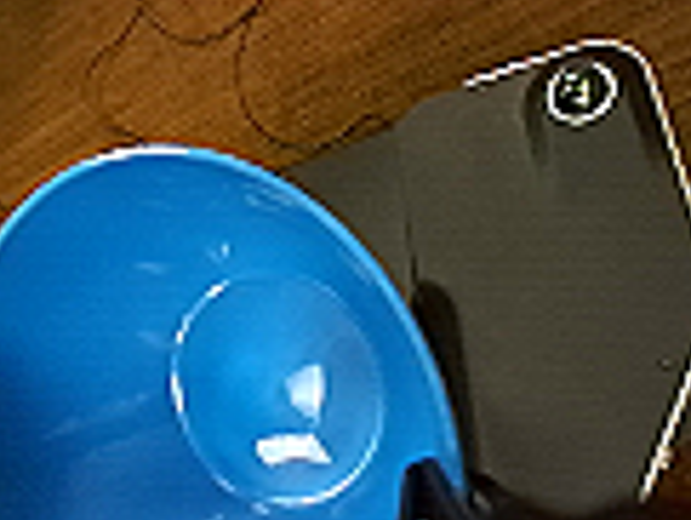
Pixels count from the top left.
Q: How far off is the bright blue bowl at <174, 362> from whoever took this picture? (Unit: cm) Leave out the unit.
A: 20.0
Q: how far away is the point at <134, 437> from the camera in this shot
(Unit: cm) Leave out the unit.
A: 19.1
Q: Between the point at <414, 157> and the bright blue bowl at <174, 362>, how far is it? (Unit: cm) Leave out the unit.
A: 36.5
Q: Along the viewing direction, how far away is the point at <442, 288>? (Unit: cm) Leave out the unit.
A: 45.9
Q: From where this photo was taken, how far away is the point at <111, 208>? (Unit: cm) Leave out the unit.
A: 16.8
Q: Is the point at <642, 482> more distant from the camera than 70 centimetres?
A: No
